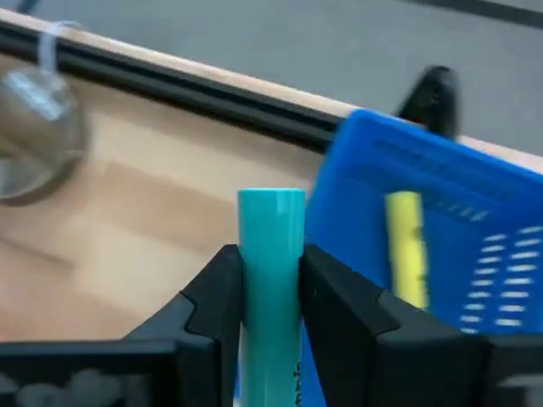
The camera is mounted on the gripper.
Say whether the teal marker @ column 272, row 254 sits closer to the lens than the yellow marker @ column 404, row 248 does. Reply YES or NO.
YES.
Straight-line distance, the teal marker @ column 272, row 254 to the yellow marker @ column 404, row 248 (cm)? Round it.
14
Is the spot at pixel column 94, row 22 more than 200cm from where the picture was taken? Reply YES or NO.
NO.
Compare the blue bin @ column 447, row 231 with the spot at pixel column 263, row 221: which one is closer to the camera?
spot at pixel column 263, row 221
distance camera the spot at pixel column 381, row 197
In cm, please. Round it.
24
